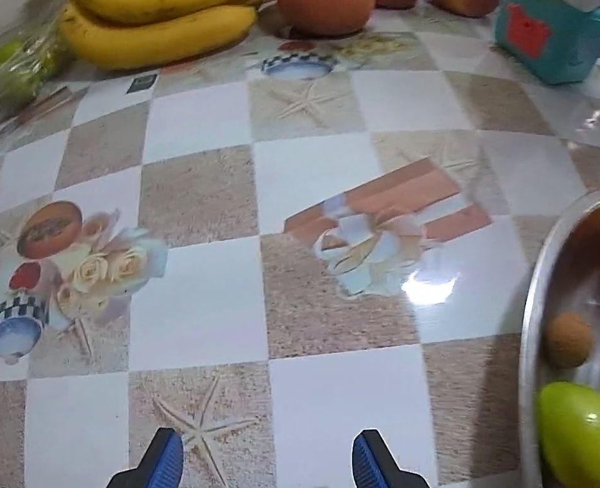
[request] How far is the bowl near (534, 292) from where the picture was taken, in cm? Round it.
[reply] I'd estimate 14 cm.
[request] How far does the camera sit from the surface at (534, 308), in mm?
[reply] Depth: 133 mm.
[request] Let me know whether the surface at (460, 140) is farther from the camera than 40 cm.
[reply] No.
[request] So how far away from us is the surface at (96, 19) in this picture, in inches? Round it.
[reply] The surface at (96, 19) sits about 10 in away.
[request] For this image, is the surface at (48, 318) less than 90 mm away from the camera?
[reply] No.
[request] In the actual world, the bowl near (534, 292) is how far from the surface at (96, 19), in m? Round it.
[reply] Just about 0.35 m.
